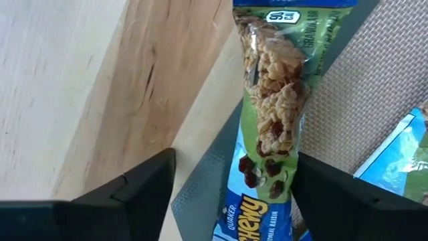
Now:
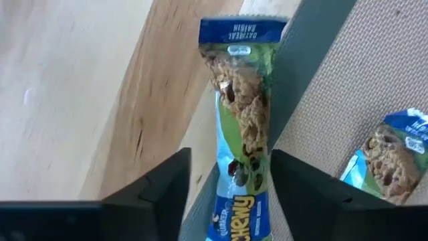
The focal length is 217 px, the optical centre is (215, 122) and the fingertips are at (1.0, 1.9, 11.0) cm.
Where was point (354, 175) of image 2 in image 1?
[406, 138]
